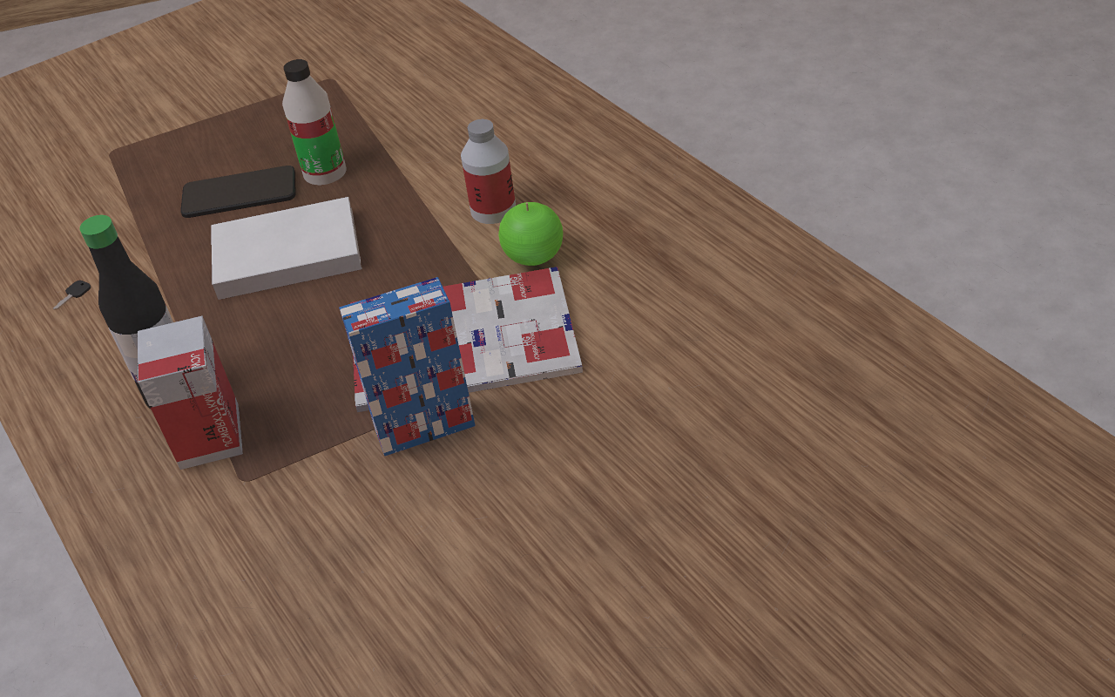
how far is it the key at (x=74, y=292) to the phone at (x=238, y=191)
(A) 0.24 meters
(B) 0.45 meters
(A)
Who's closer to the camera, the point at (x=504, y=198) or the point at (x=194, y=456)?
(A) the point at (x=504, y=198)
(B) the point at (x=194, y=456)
(B)
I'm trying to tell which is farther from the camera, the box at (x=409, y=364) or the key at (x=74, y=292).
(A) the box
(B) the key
(B)
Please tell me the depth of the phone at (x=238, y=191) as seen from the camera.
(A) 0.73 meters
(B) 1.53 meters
(B)
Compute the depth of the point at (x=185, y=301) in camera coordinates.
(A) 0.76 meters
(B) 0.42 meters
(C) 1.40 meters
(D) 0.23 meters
(C)
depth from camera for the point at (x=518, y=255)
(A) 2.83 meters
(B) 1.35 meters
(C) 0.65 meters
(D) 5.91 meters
(B)
